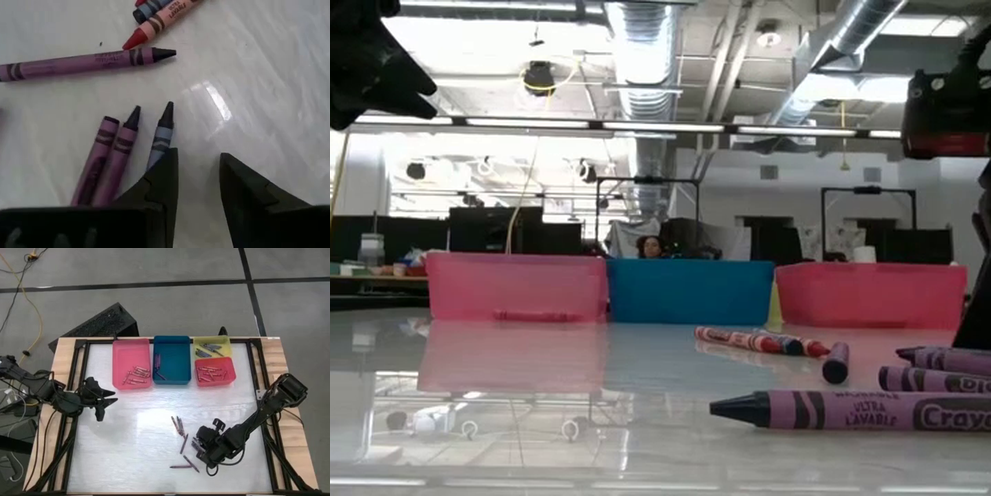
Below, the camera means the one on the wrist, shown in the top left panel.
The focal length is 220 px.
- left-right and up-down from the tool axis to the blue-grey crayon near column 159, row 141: 2.0 cm to the left, 1.2 cm up
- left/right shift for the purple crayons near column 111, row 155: 4.2 cm to the left
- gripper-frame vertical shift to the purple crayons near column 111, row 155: 0.6 cm up
